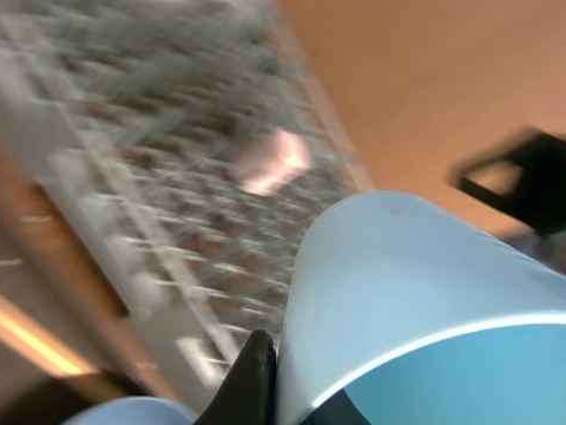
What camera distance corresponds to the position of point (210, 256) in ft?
1.563

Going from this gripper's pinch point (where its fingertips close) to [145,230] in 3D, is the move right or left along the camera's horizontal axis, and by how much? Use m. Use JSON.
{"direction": "left", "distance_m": 0.111}

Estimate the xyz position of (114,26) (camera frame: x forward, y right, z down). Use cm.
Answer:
(45.1, -20.0, -22.1)

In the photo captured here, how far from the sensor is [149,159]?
444mm

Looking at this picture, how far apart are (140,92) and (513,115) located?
2.303ft

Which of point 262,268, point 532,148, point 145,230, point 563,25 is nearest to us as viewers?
point 532,148

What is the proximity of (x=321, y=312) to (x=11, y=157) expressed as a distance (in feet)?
1.202

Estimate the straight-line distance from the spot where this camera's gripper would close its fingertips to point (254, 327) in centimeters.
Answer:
41.2

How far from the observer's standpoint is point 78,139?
300 mm

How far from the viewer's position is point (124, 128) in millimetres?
432

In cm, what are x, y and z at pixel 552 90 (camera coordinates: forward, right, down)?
(72.3, 51.1, -23.2)

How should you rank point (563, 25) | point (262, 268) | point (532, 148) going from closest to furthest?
1. point (532, 148)
2. point (262, 268)
3. point (563, 25)

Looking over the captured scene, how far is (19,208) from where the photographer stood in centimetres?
32.5

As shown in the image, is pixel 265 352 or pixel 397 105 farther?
pixel 397 105

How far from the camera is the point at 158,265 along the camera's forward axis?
32.7 centimetres

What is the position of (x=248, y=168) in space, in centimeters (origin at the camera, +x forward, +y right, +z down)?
(53.4, -4.9, -6.1)

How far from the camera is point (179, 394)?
1.212 feet

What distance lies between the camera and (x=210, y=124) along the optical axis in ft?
1.810

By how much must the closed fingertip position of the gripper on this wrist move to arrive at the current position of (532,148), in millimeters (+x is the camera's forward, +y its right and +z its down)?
(170, 175, -78)

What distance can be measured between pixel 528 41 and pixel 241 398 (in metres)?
0.871

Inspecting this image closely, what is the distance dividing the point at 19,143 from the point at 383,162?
2.436 ft

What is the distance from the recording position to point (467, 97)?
78.4cm

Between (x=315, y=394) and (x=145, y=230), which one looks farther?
(x=145, y=230)

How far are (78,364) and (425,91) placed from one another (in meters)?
0.781

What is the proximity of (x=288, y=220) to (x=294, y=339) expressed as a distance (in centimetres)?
56.5

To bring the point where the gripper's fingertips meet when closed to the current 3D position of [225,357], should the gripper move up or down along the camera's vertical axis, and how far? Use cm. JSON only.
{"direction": "down", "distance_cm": 9.3}

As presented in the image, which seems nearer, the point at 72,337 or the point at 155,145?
the point at 72,337
